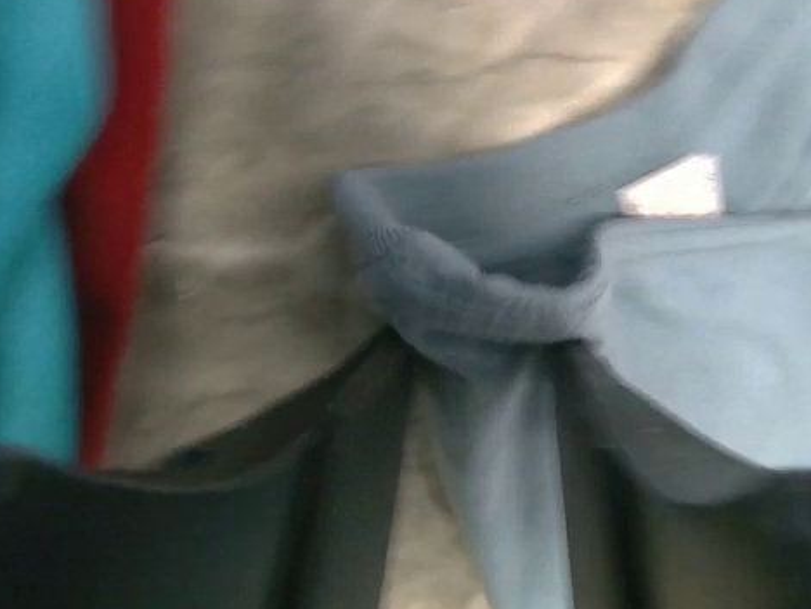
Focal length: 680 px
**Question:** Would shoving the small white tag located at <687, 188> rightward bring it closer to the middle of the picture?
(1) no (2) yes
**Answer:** 1

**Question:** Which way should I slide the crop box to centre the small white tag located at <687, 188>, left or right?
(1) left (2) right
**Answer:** 2

